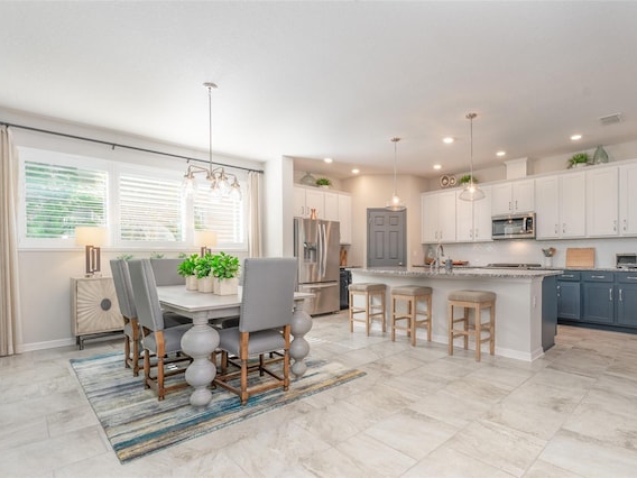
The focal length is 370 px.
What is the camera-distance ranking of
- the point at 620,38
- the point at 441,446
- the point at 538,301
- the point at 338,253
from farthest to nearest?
the point at 338,253, the point at 538,301, the point at 620,38, the point at 441,446

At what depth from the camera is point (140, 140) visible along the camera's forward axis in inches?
205

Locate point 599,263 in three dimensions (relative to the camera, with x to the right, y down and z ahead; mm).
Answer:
(4327, 372, 5539)

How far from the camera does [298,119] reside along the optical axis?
4420 millimetres

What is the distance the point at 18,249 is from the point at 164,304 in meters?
2.56

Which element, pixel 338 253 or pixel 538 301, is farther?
pixel 338 253

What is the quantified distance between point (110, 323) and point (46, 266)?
0.99 m

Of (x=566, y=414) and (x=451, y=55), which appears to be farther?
(x=451, y=55)

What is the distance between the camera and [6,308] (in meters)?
4.08

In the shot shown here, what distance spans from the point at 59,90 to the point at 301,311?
3.16m

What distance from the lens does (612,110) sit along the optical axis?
403 centimetres

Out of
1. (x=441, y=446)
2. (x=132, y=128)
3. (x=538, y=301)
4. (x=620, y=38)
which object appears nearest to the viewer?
(x=441, y=446)

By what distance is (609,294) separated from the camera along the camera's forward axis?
498 cm

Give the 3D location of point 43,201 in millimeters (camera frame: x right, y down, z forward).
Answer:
(-3260, -445, 4475)

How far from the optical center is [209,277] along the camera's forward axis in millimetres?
3357

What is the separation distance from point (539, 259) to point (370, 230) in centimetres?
307

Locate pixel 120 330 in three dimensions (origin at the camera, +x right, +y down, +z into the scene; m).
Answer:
(-2.44, 1.13, 4.64)

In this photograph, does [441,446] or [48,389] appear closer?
[441,446]

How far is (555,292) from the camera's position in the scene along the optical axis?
14.2ft

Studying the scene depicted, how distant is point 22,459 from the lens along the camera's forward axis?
2079 millimetres

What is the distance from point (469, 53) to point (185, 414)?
343 centimetres

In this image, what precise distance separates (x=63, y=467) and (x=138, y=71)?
294 cm

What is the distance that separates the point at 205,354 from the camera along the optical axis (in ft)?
8.54
